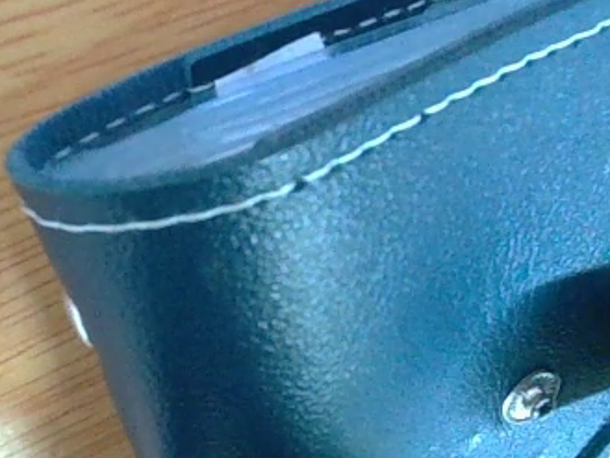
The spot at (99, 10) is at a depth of 6.3 centimetres.
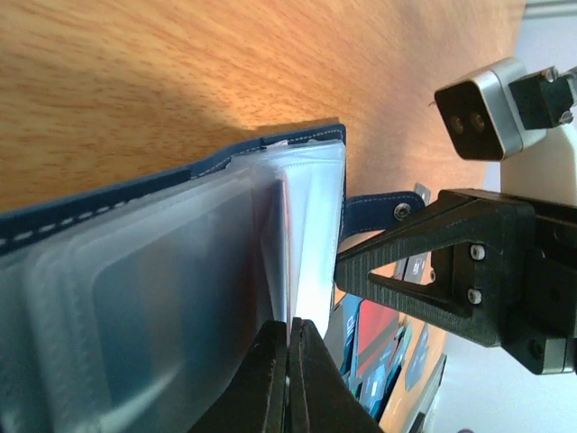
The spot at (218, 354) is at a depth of 10.9 centimetres.
